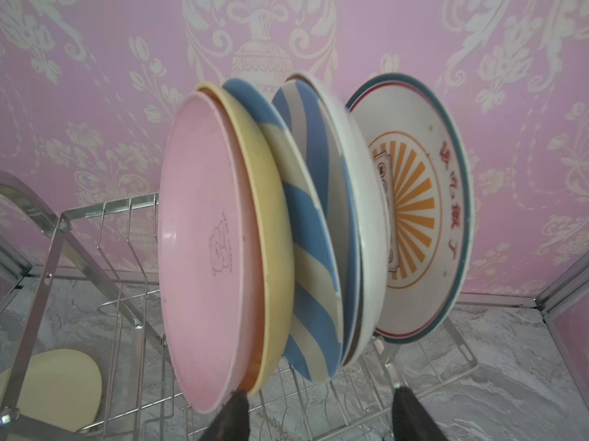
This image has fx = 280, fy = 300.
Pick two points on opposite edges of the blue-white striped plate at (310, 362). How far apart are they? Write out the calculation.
True size ~ 15.2 cm
Edge pixels: (261, 94), (327, 380)
Size in pixels = sqrt((327 - 261)**2 + (380 - 94)**2) = 294 px
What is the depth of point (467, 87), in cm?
34.2
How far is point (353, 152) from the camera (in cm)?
13.3
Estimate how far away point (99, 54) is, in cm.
34.0
